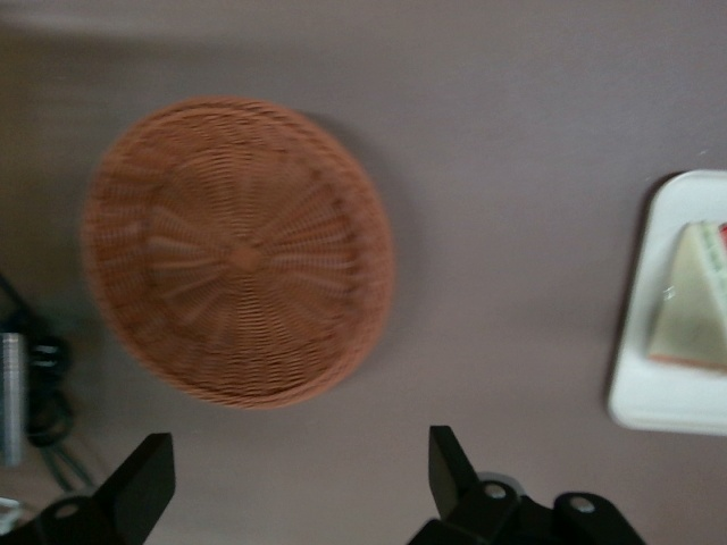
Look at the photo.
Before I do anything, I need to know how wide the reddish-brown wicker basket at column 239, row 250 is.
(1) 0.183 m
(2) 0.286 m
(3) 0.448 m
(2) 0.286 m

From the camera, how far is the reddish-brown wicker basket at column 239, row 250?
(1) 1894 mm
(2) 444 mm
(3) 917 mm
(2) 444 mm

